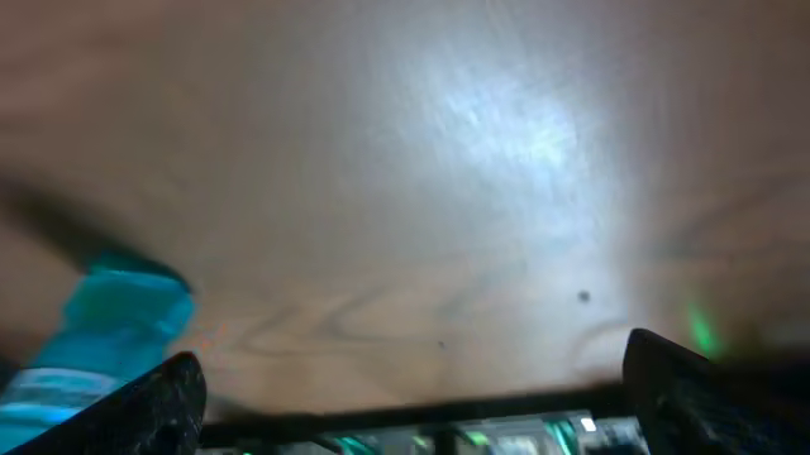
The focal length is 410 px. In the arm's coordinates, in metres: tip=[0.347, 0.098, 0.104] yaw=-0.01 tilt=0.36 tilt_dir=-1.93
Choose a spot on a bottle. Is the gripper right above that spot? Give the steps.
Bottle: pixel (108, 329)
Where the gripper would land: (437, 123)
Gap right in the image ~ -0.193 m
Gap up in the image ~ -0.131 m
Image right, in the arm's axes = (cos(yaw), sin(yaw)) = (cos(-0.01), sin(-0.01)) = (1.000, -0.010)
Image up, in the arm's axes = (-sin(yaw), cos(yaw)) = (0.010, 1.000)
Move = gap right * image right + gap up * image up = -0.193 * (1.000, -0.010) + (-0.131) * (0.010, 1.000) = (-0.194, -0.129) m
Goal = tip + move = (0.347, 0.098) + (-0.194, -0.129) = (0.153, -0.031) m
Length of the move = sqrt((-0.194)**2 + (-0.129)**2) = 0.233 m
Lined up (within 0.02 m)? 0.233 >= 0.02, so no
